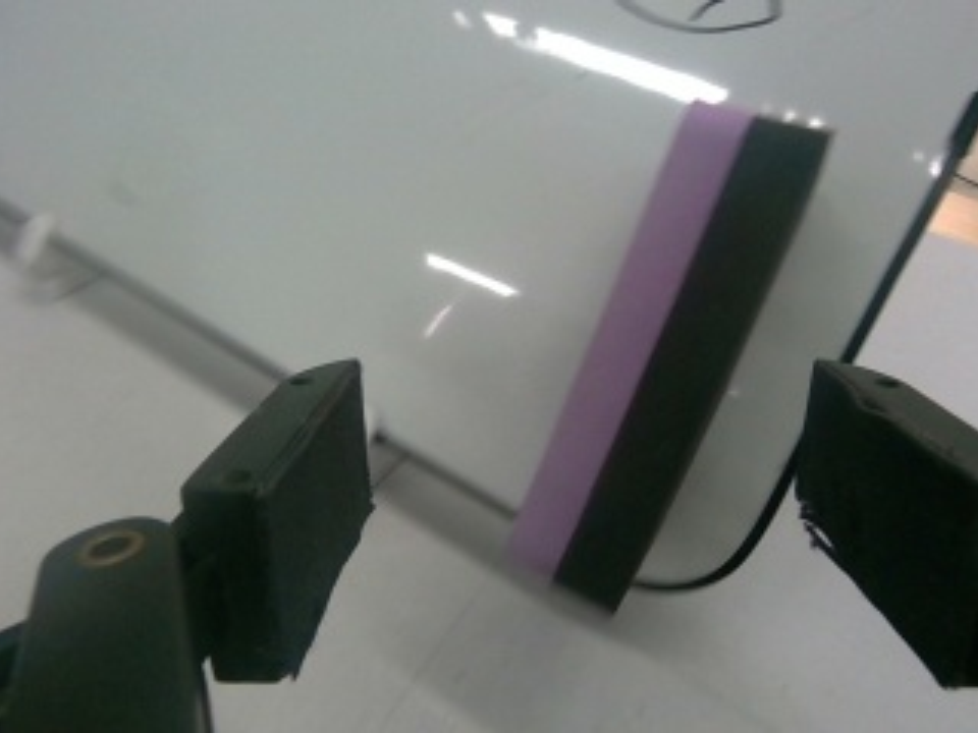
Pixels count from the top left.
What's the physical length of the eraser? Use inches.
4.2
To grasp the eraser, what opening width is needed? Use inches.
1.1
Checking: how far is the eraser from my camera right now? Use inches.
5.4
